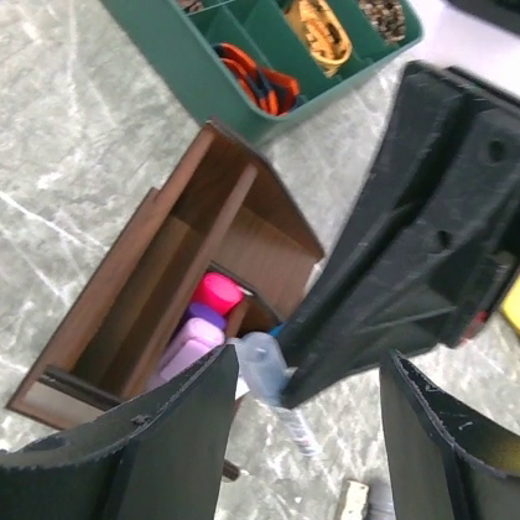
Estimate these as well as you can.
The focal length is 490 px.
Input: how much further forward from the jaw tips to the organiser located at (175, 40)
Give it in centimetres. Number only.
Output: 33.8
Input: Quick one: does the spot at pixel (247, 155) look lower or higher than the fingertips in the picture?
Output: higher
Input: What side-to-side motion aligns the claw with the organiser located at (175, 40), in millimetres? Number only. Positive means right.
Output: -124
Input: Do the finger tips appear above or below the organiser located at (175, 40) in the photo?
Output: below
